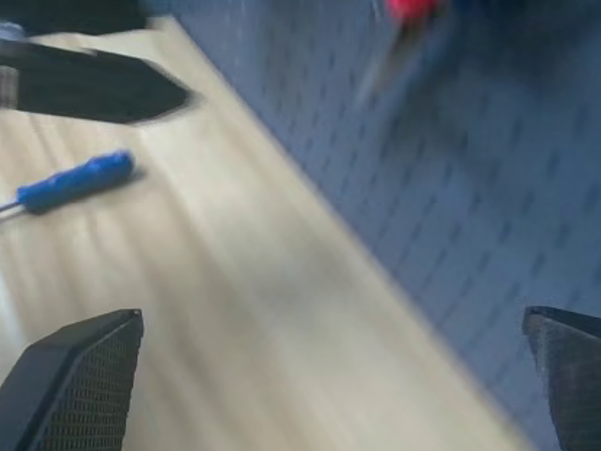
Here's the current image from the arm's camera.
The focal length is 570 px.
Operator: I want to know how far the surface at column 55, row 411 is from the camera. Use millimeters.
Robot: It's 65 millimeters away.
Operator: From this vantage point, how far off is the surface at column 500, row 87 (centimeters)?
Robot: 27.4 centimeters, roughly.
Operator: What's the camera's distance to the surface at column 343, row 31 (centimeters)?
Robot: I'd estimate 36.0 centimeters.
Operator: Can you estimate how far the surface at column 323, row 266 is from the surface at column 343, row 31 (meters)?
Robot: About 0.152 meters.
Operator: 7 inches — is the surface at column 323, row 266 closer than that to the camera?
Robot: no
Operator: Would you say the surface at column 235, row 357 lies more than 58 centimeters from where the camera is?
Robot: no
